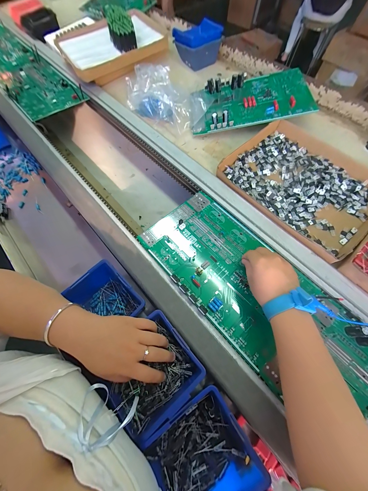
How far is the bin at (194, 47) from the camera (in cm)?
60.7
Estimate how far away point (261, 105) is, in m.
0.473
